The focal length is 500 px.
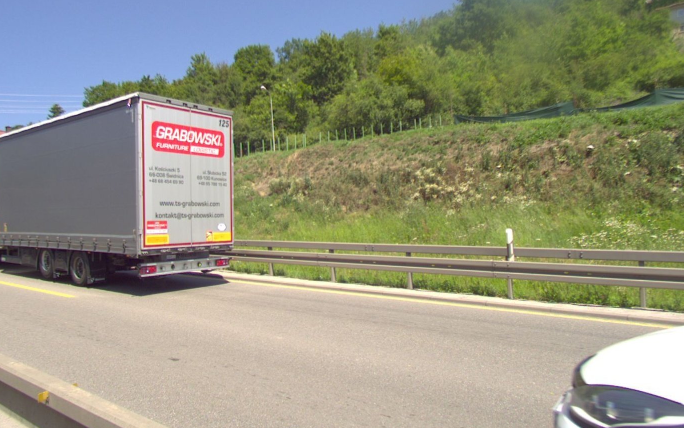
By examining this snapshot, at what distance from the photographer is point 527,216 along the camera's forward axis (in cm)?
1860

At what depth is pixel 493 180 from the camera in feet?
76.1

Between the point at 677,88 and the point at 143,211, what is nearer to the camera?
the point at 143,211

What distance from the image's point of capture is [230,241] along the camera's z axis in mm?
9880

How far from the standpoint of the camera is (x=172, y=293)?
10208 mm

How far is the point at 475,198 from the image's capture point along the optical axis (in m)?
21.2

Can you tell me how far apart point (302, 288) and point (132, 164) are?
440cm

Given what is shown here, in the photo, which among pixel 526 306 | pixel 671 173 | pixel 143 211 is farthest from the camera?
pixel 671 173

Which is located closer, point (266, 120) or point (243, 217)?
point (243, 217)

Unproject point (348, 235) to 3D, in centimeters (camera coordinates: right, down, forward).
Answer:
(24, 88, 2101)

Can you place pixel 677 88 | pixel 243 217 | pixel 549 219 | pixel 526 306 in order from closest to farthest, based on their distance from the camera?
pixel 526 306
pixel 243 217
pixel 549 219
pixel 677 88

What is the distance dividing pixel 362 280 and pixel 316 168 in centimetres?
1781

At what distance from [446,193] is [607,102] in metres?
27.4

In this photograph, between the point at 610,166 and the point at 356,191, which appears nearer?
the point at 610,166

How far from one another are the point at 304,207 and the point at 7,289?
1618cm

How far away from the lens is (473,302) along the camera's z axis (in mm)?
8901

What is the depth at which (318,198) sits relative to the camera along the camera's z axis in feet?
87.4

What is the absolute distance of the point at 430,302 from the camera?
9067 millimetres

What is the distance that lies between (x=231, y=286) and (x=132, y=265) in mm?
2248

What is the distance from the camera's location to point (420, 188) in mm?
23321

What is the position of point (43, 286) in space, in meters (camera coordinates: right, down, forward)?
(-7.20, 1.71, 11.31)

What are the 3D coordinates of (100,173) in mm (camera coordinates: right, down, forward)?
(-5227, -856, 10319)

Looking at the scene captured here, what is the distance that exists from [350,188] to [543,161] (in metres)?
8.88
